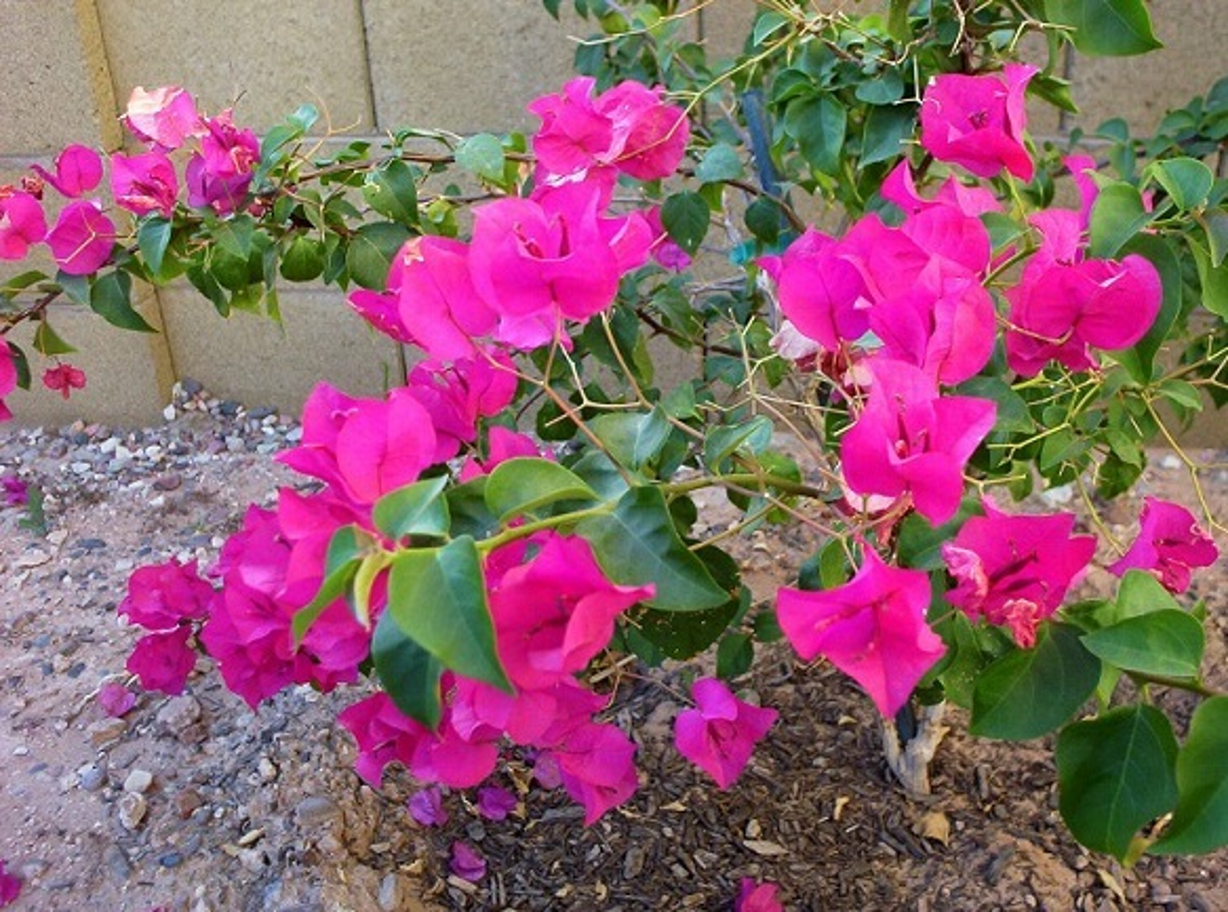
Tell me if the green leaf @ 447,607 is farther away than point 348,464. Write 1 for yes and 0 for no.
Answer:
0
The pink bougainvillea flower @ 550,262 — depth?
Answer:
About 61.2cm.
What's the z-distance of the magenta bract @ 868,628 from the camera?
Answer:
About 55.4cm.
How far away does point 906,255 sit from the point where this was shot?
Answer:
About 63.4cm.
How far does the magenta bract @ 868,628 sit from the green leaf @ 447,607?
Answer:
About 12.7cm.
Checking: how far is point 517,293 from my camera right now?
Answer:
About 62.2cm.
